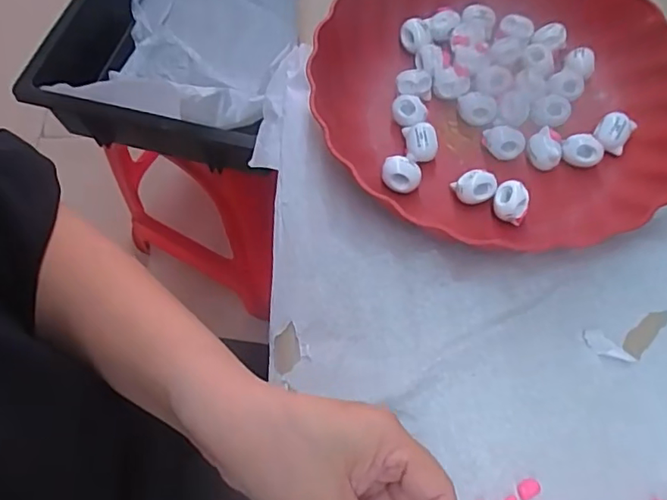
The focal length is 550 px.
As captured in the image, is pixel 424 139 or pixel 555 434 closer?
pixel 555 434

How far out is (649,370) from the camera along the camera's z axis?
31.9 centimetres

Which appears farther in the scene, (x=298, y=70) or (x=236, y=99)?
(x=236, y=99)

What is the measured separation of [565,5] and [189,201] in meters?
1.004

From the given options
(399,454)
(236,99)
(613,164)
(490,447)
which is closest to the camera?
(399,454)

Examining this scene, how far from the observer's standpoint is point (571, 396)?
0.312 metres

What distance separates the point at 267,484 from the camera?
0.236m

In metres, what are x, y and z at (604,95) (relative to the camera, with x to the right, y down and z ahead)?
(0.195, -0.111, 0.398)

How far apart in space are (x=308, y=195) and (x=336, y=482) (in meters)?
0.174

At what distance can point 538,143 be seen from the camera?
35.9cm

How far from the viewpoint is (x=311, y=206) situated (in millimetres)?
342

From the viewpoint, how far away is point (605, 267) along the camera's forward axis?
0.332 m

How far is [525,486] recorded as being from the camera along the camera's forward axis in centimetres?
28.8

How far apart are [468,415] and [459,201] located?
136mm

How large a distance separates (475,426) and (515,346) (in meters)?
0.051

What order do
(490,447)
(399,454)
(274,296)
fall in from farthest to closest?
(274,296)
(490,447)
(399,454)

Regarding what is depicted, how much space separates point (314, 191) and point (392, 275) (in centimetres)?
7.3

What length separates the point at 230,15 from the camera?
0.817 m

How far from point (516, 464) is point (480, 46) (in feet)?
0.926

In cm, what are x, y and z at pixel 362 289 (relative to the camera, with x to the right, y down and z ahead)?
(1.7, 2.4, 32.5)

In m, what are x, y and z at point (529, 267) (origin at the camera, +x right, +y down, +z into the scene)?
(0.117, 0.011, 0.330)

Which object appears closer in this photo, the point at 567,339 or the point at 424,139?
the point at 567,339

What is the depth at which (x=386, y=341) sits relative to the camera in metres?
0.317
